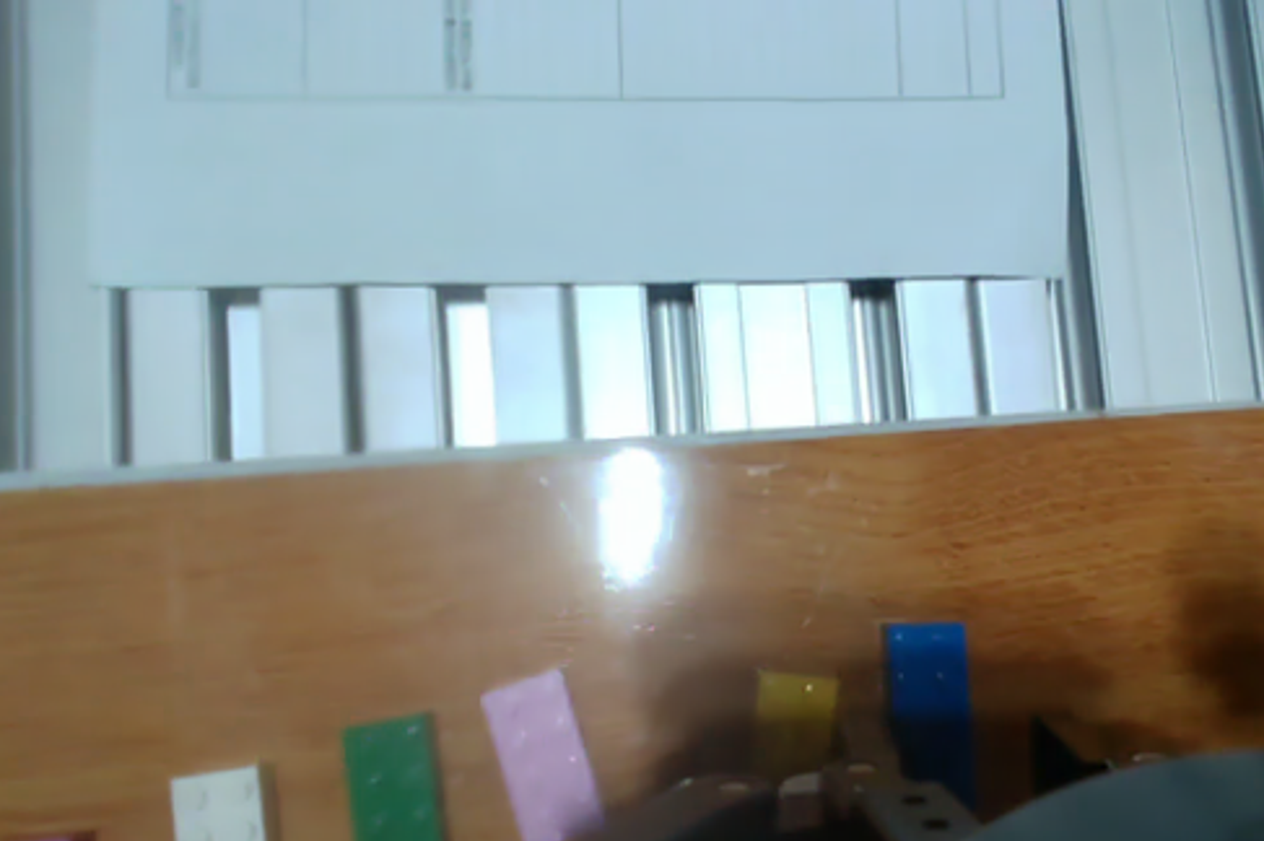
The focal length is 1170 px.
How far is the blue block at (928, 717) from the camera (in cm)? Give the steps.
True size ≈ 1.6 cm
Edge pixels: (890, 720), (971, 714)
Size in the image = √((971 - 890)² + (720 - 714)²) = 81 px
Distance = focal length · true size / size in the image = 1170 · 1.6 / 81 = 23.1 cm
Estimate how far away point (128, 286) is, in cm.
24.7
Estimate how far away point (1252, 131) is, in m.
0.274
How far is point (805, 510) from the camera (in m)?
0.253
